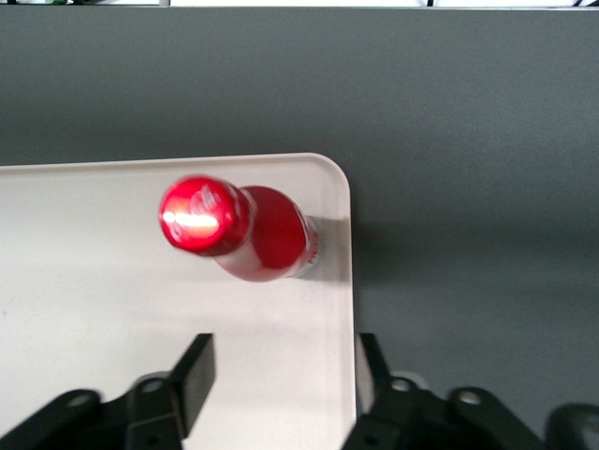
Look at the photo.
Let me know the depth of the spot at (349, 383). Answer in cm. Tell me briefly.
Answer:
The spot at (349, 383) is at a depth of 29.4 cm.
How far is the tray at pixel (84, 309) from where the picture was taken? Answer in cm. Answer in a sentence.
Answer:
The camera is separated from the tray at pixel (84, 309) by 31.1 cm.
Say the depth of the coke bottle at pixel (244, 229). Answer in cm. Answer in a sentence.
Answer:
In this image, the depth of the coke bottle at pixel (244, 229) is roughly 12.7 cm.
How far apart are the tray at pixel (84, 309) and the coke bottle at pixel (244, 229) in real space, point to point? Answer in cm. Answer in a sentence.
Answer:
In the real scene, the tray at pixel (84, 309) and the coke bottle at pixel (244, 229) are separated by 26.0 cm, point to point.
